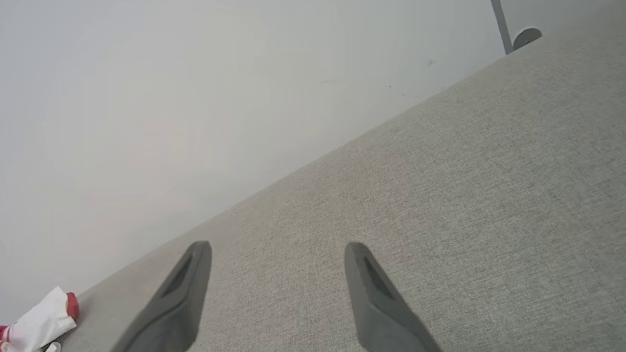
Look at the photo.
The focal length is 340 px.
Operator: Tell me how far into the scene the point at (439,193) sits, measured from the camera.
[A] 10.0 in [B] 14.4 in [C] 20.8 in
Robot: A
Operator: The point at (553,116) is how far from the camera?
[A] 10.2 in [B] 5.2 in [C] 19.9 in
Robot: A
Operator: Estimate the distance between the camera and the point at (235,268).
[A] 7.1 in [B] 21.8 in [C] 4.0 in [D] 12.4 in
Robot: D
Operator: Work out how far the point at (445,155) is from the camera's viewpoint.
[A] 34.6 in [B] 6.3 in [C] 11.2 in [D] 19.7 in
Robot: C
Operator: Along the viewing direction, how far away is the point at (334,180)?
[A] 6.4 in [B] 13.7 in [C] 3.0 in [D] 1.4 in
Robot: B
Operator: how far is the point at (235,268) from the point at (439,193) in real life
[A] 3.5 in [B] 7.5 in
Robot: B
